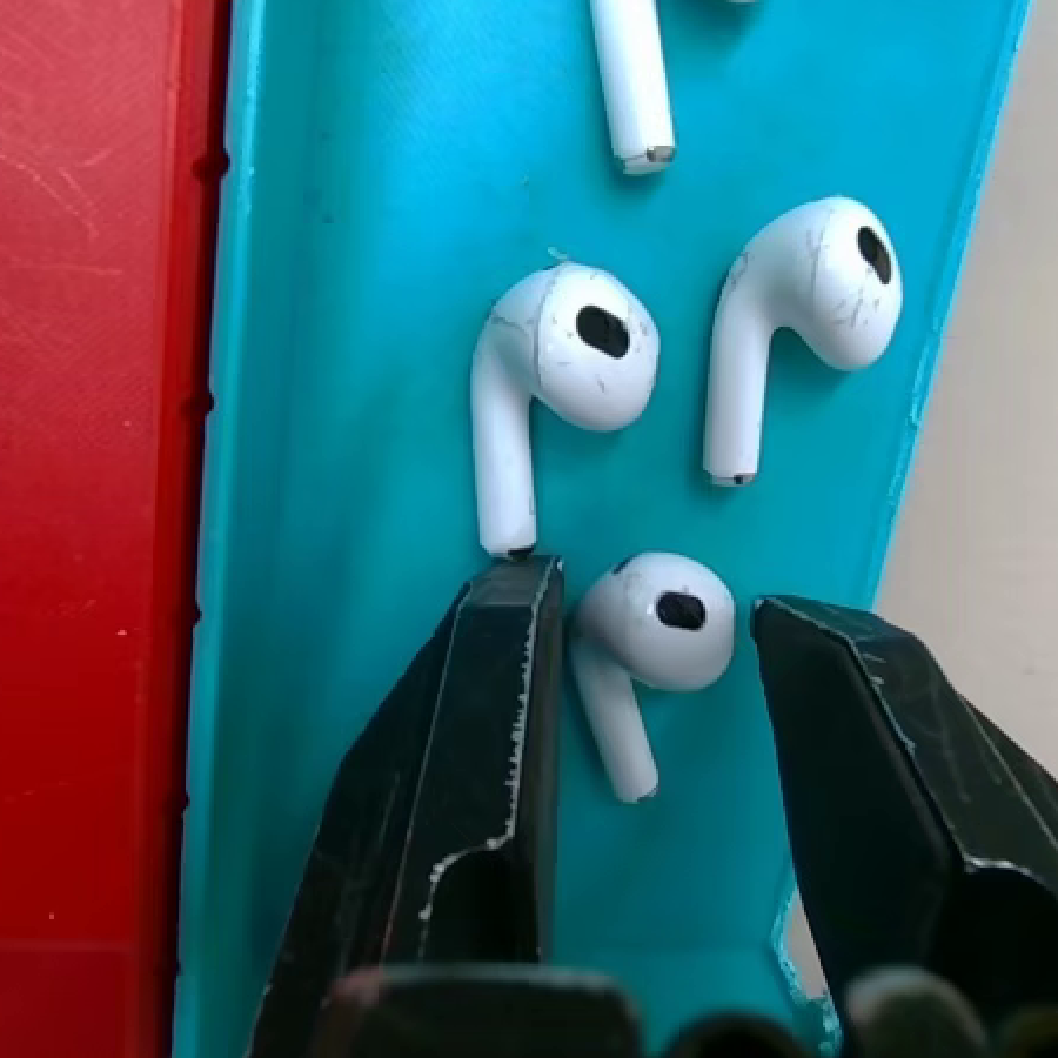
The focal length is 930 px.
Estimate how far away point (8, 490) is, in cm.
8.6
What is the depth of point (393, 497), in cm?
9.7
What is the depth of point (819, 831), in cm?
7.9
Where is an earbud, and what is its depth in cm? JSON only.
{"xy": [654, 621], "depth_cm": 9.7}
